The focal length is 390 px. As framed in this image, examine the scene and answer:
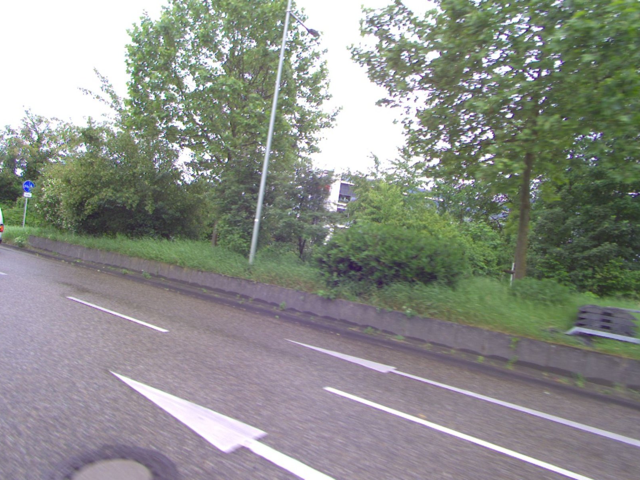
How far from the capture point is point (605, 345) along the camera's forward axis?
6812 millimetres

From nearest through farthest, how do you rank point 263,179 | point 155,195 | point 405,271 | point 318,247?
point 405,271 < point 318,247 < point 263,179 < point 155,195

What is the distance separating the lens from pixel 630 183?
7.36 meters

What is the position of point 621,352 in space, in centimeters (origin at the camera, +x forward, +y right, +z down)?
(663, 486, 176)

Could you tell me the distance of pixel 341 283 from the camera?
9575 mm

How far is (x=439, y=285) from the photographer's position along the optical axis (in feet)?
28.1

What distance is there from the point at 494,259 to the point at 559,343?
47.4 ft

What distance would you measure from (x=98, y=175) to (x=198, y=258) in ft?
16.9

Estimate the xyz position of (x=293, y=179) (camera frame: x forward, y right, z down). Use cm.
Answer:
(1146, -79, -170)

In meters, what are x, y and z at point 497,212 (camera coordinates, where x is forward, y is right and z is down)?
(36.35, 15.85, -2.38)

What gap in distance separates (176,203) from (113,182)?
2.42 metres

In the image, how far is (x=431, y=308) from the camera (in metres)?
8.10

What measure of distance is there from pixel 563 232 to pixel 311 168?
18.4m

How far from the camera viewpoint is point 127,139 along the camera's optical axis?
14.3 meters

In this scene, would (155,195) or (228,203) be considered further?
(155,195)

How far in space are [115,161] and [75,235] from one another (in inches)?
169

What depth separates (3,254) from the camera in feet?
45.5

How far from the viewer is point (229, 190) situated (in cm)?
1154

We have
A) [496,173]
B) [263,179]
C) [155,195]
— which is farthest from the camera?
[155,195]

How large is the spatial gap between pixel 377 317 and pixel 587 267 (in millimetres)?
17488

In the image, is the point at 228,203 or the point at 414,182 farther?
the point at 414,182

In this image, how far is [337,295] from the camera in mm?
9160

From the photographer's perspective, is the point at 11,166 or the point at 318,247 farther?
the point at 11,166
